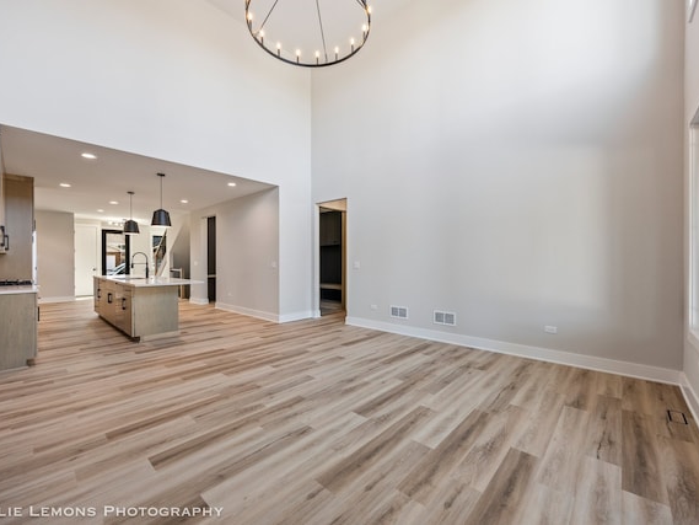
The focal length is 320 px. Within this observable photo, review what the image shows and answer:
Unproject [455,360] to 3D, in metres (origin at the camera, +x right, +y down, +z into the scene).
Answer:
(1.27, 1.19, 3.86)

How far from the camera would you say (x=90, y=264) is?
1054 cm

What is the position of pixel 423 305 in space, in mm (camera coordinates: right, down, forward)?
(1141, 668, 4946)

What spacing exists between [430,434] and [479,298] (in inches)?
102

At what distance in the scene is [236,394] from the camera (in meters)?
2.84

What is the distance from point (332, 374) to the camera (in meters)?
3.34

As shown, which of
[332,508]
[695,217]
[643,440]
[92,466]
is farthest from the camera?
[695,217]

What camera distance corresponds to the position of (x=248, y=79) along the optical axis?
5493 millimetres

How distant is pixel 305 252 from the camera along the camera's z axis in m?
6.54

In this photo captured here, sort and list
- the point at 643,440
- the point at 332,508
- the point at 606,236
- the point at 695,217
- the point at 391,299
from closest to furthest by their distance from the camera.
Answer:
the point at 332,508
the point at 643,440
the point at 695,217
the point at 606,236
the point at 391,299

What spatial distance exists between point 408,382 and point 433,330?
6.02 ft

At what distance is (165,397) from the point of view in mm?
2765

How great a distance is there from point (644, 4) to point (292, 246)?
18.4 feet

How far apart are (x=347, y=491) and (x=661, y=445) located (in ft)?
7.01

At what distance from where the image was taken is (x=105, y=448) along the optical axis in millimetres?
2012

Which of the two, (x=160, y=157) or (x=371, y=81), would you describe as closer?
(x=160, y=157)

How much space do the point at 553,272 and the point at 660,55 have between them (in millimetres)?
2365

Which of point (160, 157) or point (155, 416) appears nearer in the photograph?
point (155, 416)

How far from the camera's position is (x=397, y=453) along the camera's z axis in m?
2.01

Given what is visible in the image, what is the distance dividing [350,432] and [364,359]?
5.30 ft

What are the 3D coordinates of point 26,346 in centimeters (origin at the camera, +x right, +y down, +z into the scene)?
(-366, 94, 348)

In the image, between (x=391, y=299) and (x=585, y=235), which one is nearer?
(x=585, y=235)

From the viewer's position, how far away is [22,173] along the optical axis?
5.07 meters
